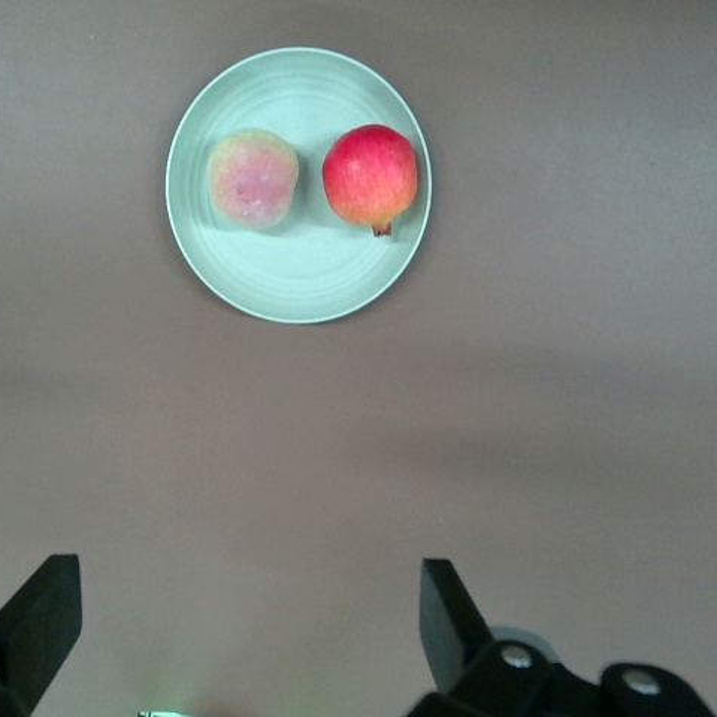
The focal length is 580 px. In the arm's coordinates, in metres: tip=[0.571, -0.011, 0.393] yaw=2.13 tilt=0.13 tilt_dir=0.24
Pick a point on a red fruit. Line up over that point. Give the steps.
Red fruit: pixel (371, 179)
Going straight down, the gripper lands at: (294, 326)
Error right in the image ≈ 0.061 m
Error up in the image ≈ 0.126 m
Image right, in the arm's axes = (cos(yaw), sin(yaw)) = (cos(2.13), sin(2.13)) = (-0.531, 0.848)
Image up, in the arm's axes = (-sin(yaw), cos(yaw)) = (-0.848, -0.531)
Move = error right * image right + error up * image up = 0.061 * (-0.531, 0.848) + 0.126 * (-0.848, -0.531) = (-0.139, -0.015) m
Target = tip + move = (0.571, -0.011) + (-0.139, -0.015) = (0.432, -0.026) m
Length of the move = sqrt((-0.139)^2 + (-0.015)^2) = 0.140 m
Lined up before moving (within 0.02 m)? 0.140 >= 0.02, so no
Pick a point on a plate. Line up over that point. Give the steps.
Plate: pixel (314, 268)
Going straight down, the gripper lands at: (294, 326)
Error right in the image ≈ 0.019 m
Error up in the image ≈ 0.054 m
Image right, in the arm's axes = (cos(yaw), sin(yaw)) = (cos(2.13), sin(2.13)) = (-0.531, 0.848)
Image up, in the arm's axes = (-sin(yaw), cos(yaw)) = (-0.848, -0.531)
Move = error right * image right + error up * image up = 0.019 * (-0.531, 0.848) + 0.054 * (-0.848, -0.531) = (-0.056, -0.013) m
Target = tip + move = (0.571, -0.011) + (-0.056, -0.013) = (0.515, -0.024) m
Length of the move = sqrt((-0.056)^2 + (-0.013)^2) = 0.057 m
Lined up before moving (within 0.02 m)? 0.057 >= 0.02, so no
